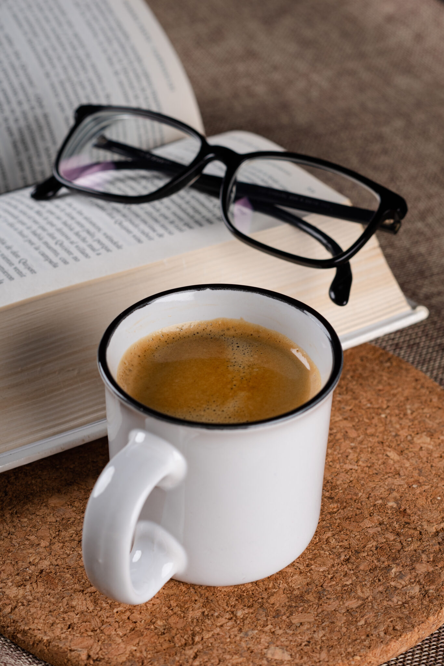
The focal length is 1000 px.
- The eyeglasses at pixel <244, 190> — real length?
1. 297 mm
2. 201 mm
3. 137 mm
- 3. 137 mm
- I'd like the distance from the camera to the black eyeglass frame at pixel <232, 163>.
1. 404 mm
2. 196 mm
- 1. 404 mm
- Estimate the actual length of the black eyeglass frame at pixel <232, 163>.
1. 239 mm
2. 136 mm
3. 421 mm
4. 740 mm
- 2. 136 mm
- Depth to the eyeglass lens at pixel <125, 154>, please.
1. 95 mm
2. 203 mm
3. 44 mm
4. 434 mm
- 4. 434 mm
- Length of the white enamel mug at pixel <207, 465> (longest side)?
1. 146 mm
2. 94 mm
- 2. 94 mm
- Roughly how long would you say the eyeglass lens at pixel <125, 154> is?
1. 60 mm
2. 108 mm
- 1. 60 mm
